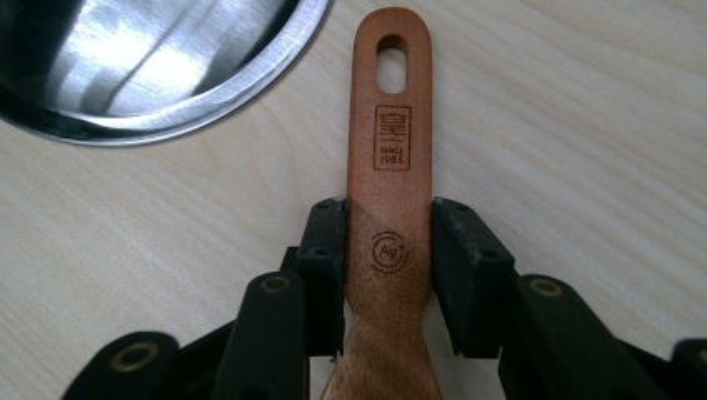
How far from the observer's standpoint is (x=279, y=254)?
11.6 centimetres

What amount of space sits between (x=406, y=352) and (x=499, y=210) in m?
0.06

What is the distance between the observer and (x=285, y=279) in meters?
0.07

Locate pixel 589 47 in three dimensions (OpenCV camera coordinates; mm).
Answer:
(81, -52, 123)

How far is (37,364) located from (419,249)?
0.12 meters

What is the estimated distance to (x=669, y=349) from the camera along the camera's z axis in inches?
4.32

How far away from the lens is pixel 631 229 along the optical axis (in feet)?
0.38

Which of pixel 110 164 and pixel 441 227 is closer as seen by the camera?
pixel 441 227

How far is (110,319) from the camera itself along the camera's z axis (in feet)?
0.37

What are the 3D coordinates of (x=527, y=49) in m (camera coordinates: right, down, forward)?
(0.060, -0.051, 0.123)

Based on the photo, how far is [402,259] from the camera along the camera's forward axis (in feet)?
0.29

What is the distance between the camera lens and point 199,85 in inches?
4.84

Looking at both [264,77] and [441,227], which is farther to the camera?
[264,77]

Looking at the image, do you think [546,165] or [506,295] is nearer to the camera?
[506,295]

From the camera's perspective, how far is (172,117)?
122 mm

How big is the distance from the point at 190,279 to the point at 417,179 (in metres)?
0.08

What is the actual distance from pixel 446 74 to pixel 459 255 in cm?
7.2

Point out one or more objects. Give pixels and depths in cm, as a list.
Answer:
- wooden handle [389, 159]: 9.4 cm
